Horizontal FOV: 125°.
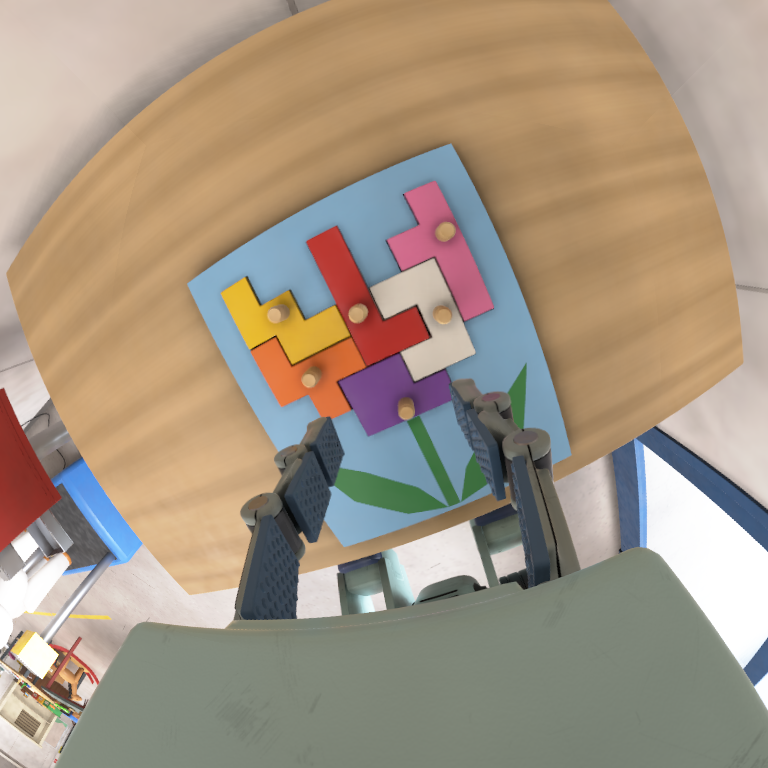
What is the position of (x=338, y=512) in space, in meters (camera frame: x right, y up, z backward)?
(-0.045, -0.126, -0.328)

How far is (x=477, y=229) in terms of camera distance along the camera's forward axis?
250 mm

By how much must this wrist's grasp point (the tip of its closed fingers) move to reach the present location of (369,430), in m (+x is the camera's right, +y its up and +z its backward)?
(-0.018, -0.014, -0.129)

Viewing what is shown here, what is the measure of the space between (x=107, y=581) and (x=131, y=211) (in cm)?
263.2

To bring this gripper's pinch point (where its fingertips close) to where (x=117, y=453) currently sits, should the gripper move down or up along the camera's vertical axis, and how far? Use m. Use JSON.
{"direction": "down", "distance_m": 0.060}

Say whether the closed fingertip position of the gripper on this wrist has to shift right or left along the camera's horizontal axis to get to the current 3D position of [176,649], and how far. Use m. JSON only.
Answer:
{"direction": "left", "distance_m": 0.039}

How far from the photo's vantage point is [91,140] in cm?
24.4

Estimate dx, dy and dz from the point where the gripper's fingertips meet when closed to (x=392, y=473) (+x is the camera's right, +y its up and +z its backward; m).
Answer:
(0.002, -0.056, -0.145)

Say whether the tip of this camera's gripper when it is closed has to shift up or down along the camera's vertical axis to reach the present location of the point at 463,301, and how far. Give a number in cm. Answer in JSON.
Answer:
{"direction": "up", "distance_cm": 8.9}

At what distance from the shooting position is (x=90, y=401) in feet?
1.06

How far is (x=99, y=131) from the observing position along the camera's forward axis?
24.1cm

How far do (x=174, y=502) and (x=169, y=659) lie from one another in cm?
40.1

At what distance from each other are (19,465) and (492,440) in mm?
803

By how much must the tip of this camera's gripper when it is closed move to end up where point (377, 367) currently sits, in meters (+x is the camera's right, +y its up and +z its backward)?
(-0.010, 0.038, -0.113)

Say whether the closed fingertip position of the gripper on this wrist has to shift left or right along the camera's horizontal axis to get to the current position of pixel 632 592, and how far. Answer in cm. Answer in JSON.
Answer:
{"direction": "right", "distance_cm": 2.5}

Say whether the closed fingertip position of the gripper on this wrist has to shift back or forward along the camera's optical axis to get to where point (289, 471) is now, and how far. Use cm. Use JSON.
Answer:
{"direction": "back", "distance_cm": 3.1}

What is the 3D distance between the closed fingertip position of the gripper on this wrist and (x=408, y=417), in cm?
10.6

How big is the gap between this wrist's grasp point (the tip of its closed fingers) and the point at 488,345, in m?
0.15

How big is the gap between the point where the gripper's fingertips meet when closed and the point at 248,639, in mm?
131

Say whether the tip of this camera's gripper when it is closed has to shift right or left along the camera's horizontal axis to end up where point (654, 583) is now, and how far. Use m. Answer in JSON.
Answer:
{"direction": "right", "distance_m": 0.029}
